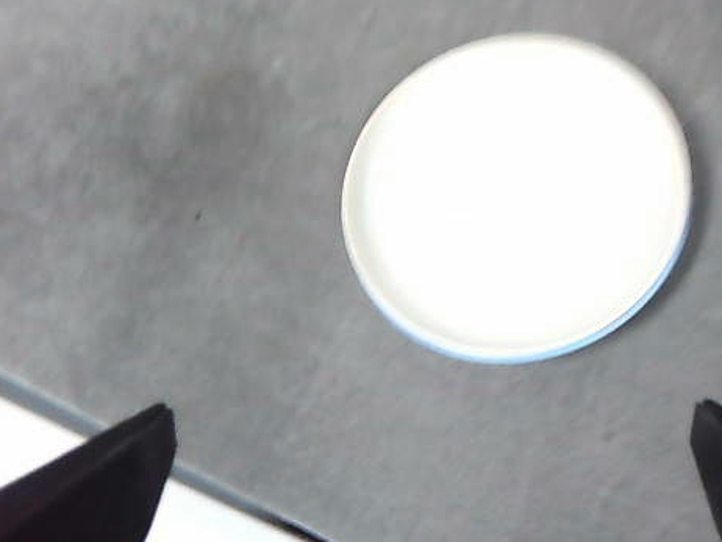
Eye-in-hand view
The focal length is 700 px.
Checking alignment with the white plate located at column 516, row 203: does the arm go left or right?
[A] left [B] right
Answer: [B]
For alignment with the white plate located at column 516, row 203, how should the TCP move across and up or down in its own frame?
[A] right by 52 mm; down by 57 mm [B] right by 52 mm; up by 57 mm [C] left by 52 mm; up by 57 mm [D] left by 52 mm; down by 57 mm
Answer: [A]
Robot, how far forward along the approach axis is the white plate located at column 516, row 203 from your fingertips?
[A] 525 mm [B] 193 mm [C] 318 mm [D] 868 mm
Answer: [C]
